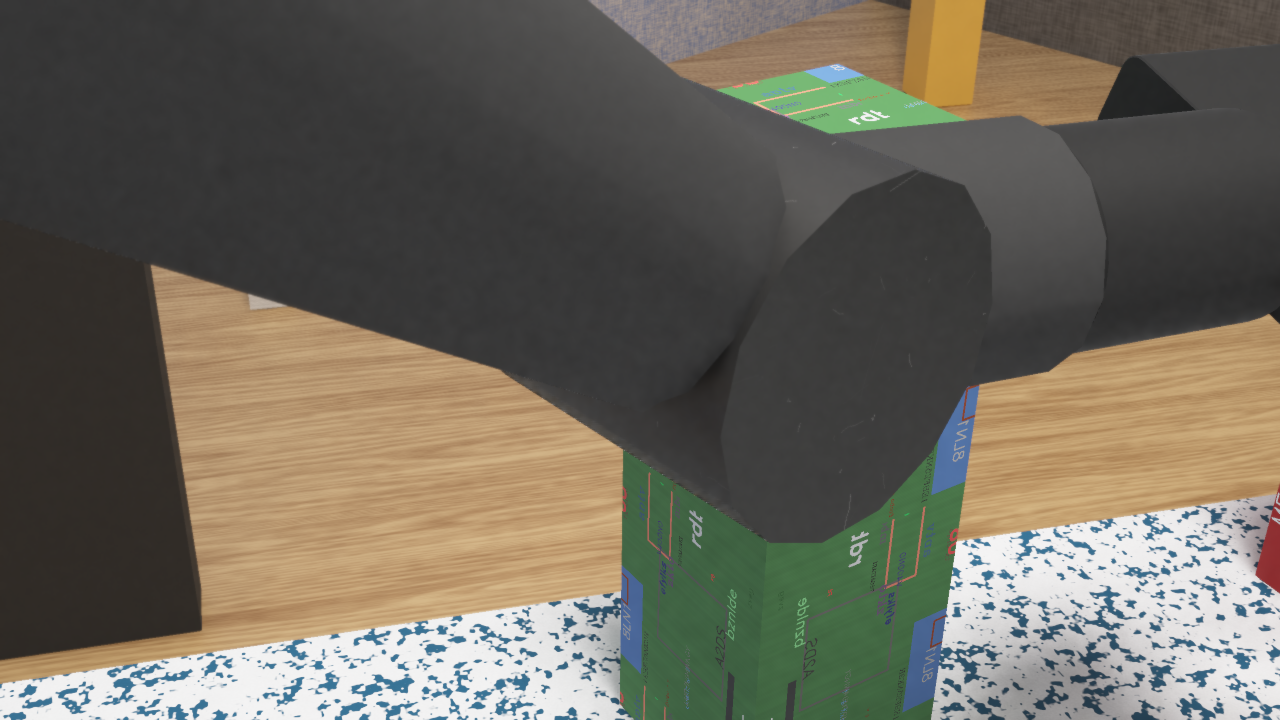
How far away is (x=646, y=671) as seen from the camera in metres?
0.47

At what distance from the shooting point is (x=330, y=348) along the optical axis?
2489mm

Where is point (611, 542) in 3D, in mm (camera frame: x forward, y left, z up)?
(2044, 38, -243)

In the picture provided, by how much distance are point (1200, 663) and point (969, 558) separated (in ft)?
0.29

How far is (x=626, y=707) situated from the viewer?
0.49 m

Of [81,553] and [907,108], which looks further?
[81,553]

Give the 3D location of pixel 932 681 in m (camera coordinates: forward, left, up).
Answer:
(0.464, -0.088, -0.097)

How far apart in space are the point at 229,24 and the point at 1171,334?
247 millimetres

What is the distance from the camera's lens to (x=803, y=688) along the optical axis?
0.43 meters

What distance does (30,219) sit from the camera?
0.14 m

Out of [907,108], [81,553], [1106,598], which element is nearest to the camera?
[907,108]

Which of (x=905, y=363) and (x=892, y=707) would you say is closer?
(x=905, y=363)

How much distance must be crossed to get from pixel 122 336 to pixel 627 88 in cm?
157.1

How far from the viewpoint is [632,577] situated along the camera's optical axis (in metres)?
0.46

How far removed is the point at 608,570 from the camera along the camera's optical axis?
1991mm

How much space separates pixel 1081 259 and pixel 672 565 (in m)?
0.18

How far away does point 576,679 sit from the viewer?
0.51m

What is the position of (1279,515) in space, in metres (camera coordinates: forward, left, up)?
(0.542, -0.226, -0.055)

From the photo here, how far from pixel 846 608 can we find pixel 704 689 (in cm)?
5.0

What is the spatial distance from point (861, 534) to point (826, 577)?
1.5 cm

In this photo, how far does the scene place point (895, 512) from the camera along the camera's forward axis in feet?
1.37

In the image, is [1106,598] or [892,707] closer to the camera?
[892,707]

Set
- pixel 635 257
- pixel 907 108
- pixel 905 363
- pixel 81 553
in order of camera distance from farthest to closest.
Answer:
1. pixel 81 553
2. pixel 907 108
3. pixel 905 363
4. pixel 635 257
